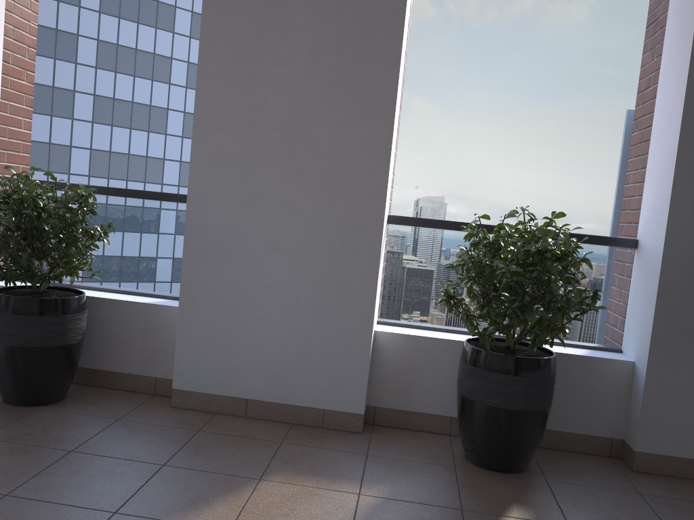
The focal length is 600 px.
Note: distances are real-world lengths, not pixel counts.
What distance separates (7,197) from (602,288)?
3.05 m

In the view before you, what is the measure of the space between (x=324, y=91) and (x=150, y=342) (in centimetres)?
163

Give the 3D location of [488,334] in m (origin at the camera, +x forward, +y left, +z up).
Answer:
(2.70, -0.64, -0.34)

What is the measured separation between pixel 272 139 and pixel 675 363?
2.19m

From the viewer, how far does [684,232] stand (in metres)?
2.77

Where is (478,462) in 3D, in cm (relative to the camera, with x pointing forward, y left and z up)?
(273, -60, -92)

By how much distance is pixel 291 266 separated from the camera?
2991mm

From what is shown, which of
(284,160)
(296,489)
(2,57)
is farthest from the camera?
(2,57)

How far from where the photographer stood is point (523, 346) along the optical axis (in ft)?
9.64

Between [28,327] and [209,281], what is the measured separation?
854 millimetres

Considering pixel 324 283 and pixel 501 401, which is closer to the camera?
pixel 501 401

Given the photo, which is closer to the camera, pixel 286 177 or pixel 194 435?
pixel 194 435

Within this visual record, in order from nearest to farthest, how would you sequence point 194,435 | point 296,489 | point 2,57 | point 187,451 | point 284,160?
1. point 296,489
2. point 187,451
3. point 194,435
4. point 284,160
5. point 2,57

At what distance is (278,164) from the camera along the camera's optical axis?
2.96 metres

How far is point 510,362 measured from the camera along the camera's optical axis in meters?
2.60

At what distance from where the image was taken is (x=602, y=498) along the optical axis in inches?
99.9

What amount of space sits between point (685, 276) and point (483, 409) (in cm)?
114

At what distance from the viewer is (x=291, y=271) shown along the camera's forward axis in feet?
9.82

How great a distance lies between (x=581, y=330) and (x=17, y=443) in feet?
8.97

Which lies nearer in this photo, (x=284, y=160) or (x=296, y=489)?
(x=296, y=489)

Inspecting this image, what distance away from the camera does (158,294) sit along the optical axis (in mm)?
3442

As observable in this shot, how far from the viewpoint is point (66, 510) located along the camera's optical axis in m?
2.03

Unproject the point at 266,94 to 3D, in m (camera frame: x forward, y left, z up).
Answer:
(2.95, 0.39, 0.81)
